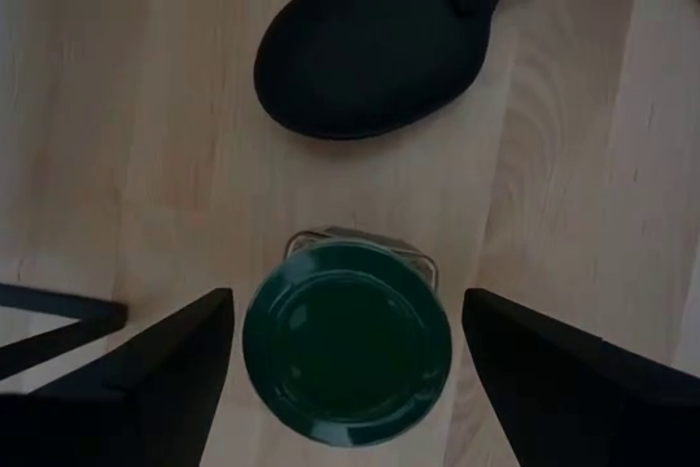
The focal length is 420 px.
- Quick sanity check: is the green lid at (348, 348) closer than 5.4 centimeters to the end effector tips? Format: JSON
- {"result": true}
